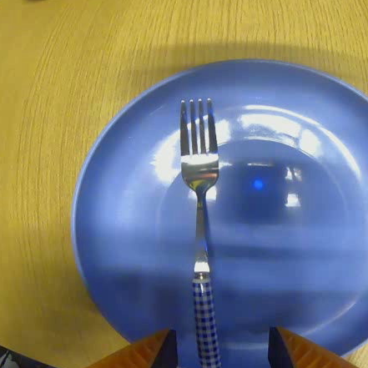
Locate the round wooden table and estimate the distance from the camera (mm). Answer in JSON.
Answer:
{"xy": [21, 167], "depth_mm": 199}

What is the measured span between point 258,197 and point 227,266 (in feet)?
0.170

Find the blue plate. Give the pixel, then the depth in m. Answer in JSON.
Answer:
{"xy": [339, 250], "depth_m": 0.144}

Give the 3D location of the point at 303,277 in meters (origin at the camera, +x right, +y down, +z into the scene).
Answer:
(0.073, 0.065, 0.148)

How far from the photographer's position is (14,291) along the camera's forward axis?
20.2cm

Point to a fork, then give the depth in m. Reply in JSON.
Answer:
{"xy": [200, 242], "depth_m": 0.153}

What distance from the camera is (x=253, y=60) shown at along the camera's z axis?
13.4 centimetres

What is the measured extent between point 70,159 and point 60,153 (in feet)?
0.040

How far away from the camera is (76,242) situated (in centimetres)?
14.3

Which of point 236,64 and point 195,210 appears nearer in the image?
point 236,64

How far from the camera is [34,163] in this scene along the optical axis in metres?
0.195

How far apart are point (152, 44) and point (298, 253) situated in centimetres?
19.5

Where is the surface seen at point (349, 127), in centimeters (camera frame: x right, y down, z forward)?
(9.5, -4.3, 14.0)

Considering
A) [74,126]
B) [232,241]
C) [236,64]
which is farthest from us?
[74,126]

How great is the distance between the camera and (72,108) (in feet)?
0.621

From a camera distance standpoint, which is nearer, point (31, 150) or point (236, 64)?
point (236, 64)

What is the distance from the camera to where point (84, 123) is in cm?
18.6

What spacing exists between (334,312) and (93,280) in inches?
6.06

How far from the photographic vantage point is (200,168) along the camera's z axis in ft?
0.517

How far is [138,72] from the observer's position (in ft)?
0.589
